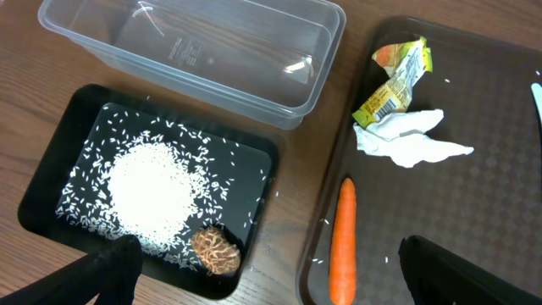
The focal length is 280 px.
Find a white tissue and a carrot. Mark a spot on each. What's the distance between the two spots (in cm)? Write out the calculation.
White tissue: pixel (394, 138), depth ~ 32.6 cm
Carrot: pixel (343, 280), depth ~ 29.9 cm
Offset across the image ~ 17.0 cm
Depth offset = 32.6 - 29.9 = 2.7 cm
Total distance = sqrt(offset across the image**2 + depth offset**2) = sqrt(17.0**2 + 2.7**2) = 17.2 cm
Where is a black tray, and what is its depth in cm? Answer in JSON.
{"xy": [213, 287], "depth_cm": 32.1}
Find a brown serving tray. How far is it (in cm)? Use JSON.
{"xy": [463, 200], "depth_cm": 33.6}
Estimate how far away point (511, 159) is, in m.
0.343
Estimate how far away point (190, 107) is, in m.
0.372
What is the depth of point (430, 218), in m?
0.333
